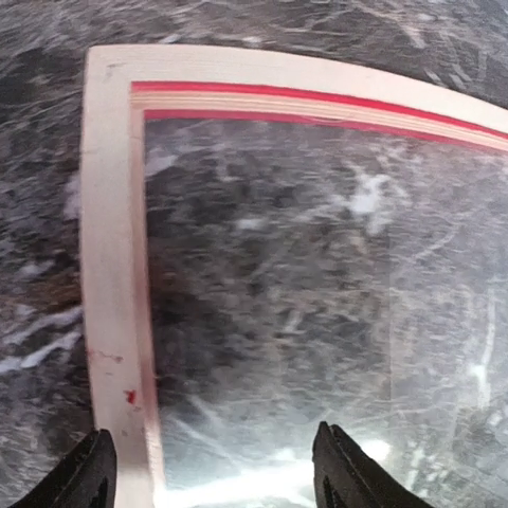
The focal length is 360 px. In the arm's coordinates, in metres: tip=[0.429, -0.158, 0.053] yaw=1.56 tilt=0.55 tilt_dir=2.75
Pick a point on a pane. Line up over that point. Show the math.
Pane: pixel (354, 279)
Spot straight below the gripper: (194, 411)
Offset right in the picture ≈ 0.065 m
Offset up in the picture ≈ 0.047 m
Picture right, in the arm's axes = (cos(yaw), sin(yaw)) = (cos(1.56), sin(1.56)) = (0.011, 1.000)
Picture up, in the arm's axes = (-sin(yaw), cos(yaw)) = (-1.000, 0.011)
Move = offset right * picture right + offset up * picture up = 0.065 * (0.011, 1.000) + 0.047 * (-1.000, 0.011) = (-0.046, 0.066) m
Goal = tip + move = (0.429, -0.158) + (-0.046, 0.066) = (0.383, -0.092) m
Distance to move = sqrt((-0.046)^2 + 0.066^2) = 0.080 m
Already lined up (within 0.02 m)? 0.080 >= 0.02, so no
